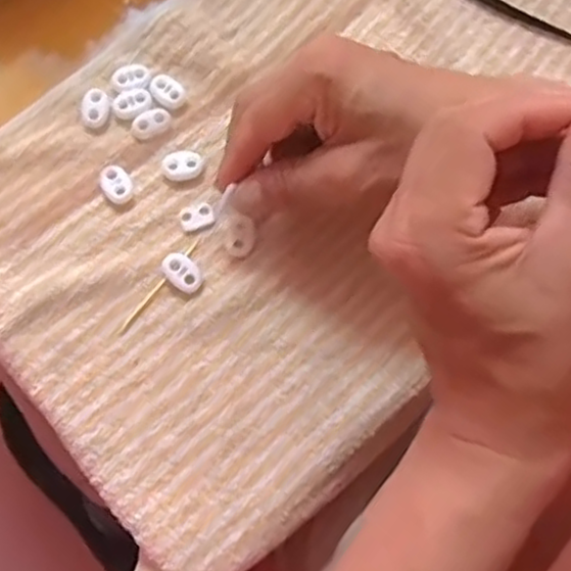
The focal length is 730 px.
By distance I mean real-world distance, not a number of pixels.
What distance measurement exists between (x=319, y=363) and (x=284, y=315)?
29 millimetres

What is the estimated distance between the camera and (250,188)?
1.140ft

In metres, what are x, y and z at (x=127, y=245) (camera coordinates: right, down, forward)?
(-0.083, -0.021, 0.376)

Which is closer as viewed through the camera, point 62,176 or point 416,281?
point 416,281

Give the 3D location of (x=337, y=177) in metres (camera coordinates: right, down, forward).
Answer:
(0.022, -0.048, 0.320)

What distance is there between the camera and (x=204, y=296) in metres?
0.373

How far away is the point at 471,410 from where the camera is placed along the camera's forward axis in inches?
10.39

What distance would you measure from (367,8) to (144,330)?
0.756 ft

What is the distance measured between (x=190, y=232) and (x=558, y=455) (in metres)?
0.202

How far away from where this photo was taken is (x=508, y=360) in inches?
9.75

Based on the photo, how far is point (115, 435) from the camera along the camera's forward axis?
35.4 centimetres

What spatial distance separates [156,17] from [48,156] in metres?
0.106

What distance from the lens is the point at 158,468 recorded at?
35.5cm

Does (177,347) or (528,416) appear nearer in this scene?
(528,416)

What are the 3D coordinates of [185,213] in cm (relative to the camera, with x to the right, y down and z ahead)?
(-5.3, -3.8, 37.9)

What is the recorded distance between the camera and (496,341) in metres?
0.245

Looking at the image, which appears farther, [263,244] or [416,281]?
[263,244]

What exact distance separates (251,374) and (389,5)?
22.9cm

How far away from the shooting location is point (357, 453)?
36.9 cm

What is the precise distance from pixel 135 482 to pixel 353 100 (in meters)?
0.204

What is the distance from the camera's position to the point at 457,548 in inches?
10.56
